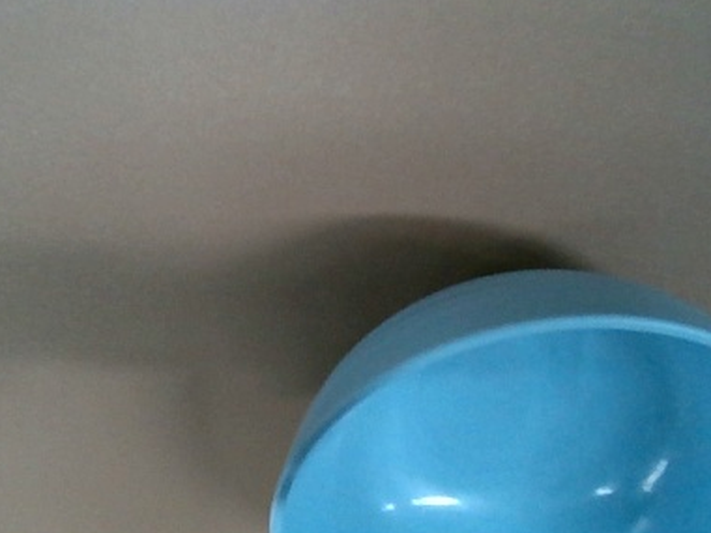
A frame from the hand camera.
Input: the blue bowl at 560,475 or the spot at pixel 558,144 nearer to camera
Output: The closer one is the spot at pixel 558,144.
Input: distance camera the spot at pixel 455,416
Report lengths in millimetres.
Output: It's about 216 mm away.
Input: camera to the spot at pixel 356,204 longer than camera to the spot at pixel 485,292? Yes or no?
Output: yes
Input: Is it the case that the spot at pixel 309,174 is closer to the camera than the spot at pixel 410,485? Yes or no?
Output: yes
Input: Let me check the distance from the spot at pixel 309,174 to the blue bowl at 560,475. Report lengths in millimetres.
Output: The distance is about 121 mm.
Input: Is the spot at pixel 38,489 less than 100 mm away from where the picture was taken? Yes or no?
Output: no
Input: Q: distance between the spot at pixel 485,292 and the spot at pixel 38,489? Report lengths in millimetres.
Output: It's about 177 mm.
